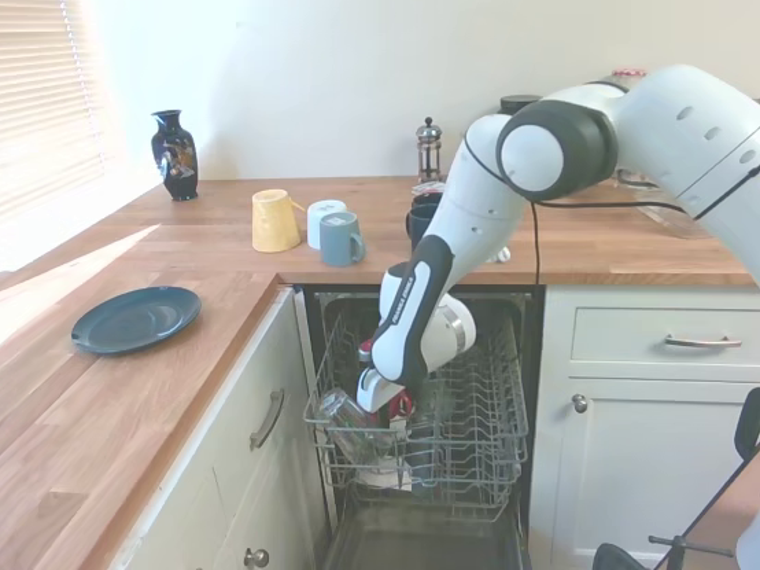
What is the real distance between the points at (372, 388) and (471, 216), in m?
0.376
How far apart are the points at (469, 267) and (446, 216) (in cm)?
7.5
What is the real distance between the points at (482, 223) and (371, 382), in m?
0.371
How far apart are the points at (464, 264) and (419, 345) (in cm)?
13.9
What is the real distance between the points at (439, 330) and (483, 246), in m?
0.171
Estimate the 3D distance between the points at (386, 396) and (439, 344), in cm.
21.2
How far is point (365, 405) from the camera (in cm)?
94.0
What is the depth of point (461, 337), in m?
0.848
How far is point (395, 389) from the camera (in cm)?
98.7
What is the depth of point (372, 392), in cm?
93.0
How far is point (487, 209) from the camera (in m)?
0.712
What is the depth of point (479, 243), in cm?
71.9
